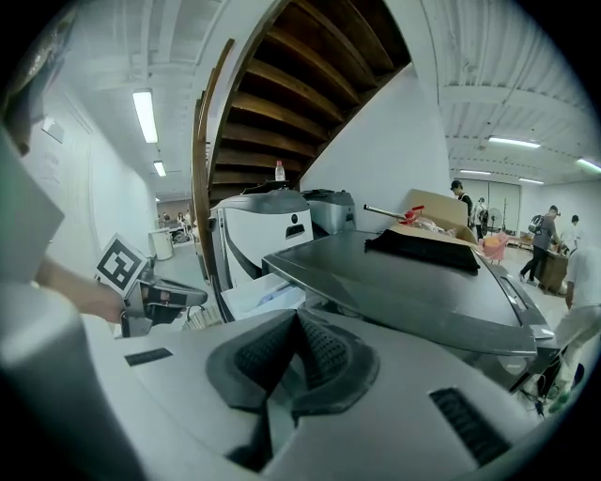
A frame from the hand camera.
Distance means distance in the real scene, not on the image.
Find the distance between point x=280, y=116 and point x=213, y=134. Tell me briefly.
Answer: Looks like 59 centimeters.
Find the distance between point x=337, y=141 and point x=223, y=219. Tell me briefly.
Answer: Looks like 151 centimeters.
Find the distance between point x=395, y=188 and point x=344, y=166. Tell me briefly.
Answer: Looks like 62 centimeters.
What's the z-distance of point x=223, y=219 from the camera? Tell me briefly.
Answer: 74 centimeters or so.
